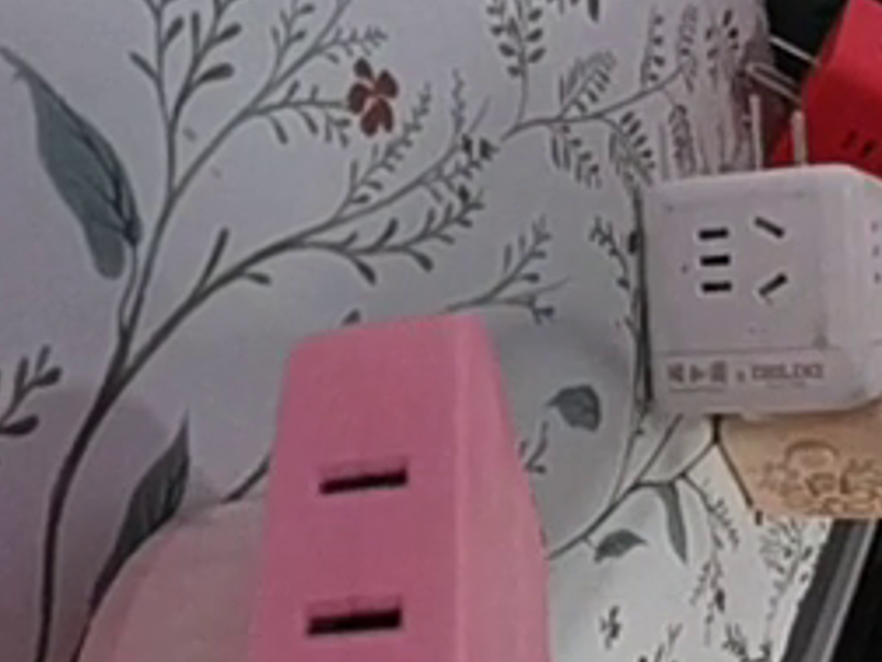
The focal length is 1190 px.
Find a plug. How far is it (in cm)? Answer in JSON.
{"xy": [771, 271], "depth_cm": 27.1}
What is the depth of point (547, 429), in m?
0.248
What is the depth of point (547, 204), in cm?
25.4
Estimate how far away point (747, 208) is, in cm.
27.5
